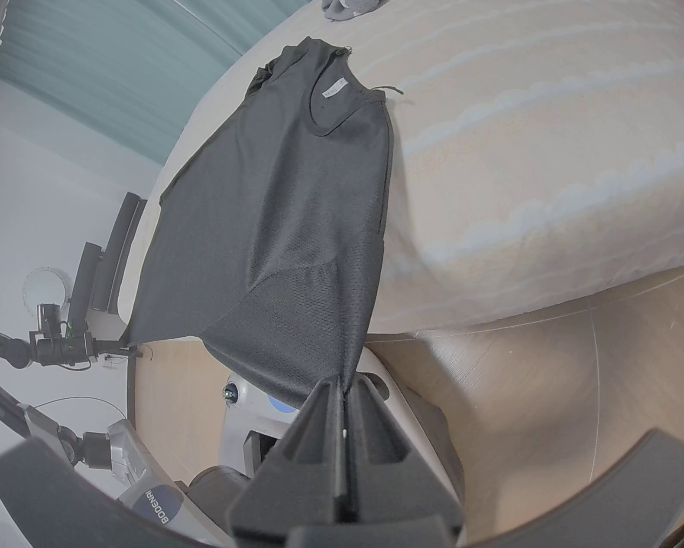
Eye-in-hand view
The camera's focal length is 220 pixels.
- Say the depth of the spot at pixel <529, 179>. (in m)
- It's about 0.095 m away.
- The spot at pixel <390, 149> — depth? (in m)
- The spot at pixel <390, 149> sits about 0.144 m away.
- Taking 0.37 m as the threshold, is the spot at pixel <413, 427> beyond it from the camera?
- no
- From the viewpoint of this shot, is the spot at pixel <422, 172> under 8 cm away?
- no
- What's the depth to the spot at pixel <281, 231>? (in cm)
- Roughly 18.1 cm.
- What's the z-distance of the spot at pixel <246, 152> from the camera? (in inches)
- Somewhere near 10.6 in.
